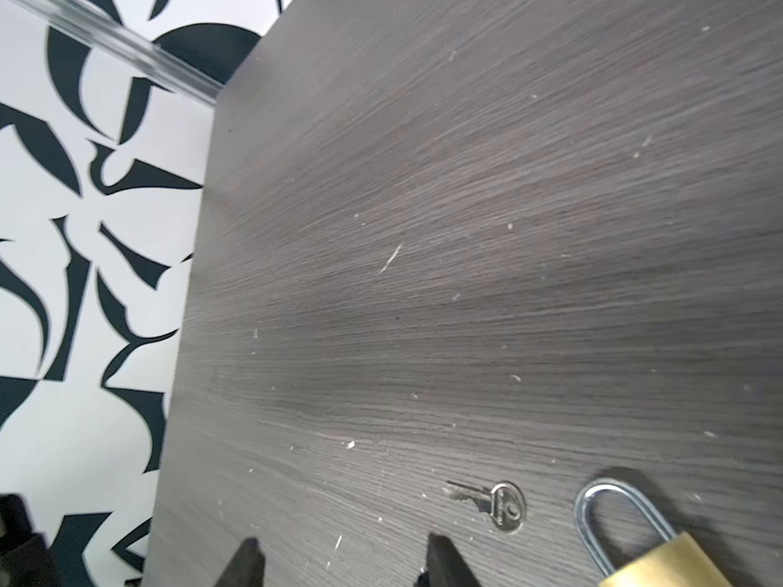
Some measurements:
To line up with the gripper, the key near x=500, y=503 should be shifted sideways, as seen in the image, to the left.
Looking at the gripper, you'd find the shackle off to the right in this shot.
